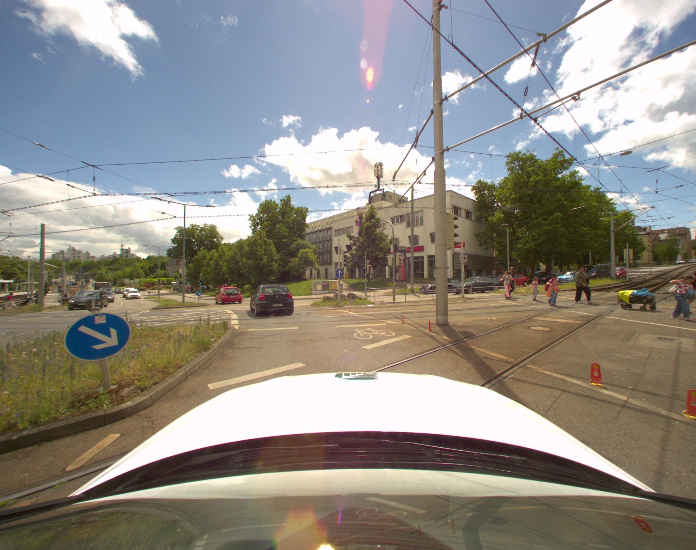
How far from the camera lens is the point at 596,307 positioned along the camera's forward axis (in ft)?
33.8

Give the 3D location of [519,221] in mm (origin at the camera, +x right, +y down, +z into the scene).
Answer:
(24382, -7533, 38035)

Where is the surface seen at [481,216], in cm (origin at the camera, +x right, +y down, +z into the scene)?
(2076, -905, 4219)

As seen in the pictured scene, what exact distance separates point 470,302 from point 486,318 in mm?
5710

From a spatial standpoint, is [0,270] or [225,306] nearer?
[225,306]

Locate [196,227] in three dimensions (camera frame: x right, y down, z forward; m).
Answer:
(-43.70, -12.66, 73.01)

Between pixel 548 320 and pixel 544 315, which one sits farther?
pixel 544 315

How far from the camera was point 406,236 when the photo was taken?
40866mm

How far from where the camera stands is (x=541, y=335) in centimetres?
644

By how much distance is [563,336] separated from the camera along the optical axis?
20.5ft

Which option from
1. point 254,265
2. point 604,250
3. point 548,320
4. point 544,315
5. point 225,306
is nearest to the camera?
point 548,320

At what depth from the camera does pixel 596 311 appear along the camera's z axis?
31.3 feet

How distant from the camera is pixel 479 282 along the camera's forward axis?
2165 cm

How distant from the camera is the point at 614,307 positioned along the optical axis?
10401mm

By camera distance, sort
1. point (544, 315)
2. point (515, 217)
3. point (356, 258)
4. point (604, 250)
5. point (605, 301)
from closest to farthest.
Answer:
1. point (544, 315)
2. point (605, 301)
3. point (356, 258)
4. point (515, 217)
5. point (604, 250)

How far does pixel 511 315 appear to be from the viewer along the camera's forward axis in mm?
9317

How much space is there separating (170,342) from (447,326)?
745 cm

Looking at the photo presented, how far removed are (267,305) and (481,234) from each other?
130ft

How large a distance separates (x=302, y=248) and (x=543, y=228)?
3918cm

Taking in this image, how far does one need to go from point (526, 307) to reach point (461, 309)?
2734 mm

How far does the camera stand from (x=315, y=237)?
2931 inches

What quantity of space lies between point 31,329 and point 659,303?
2694cm
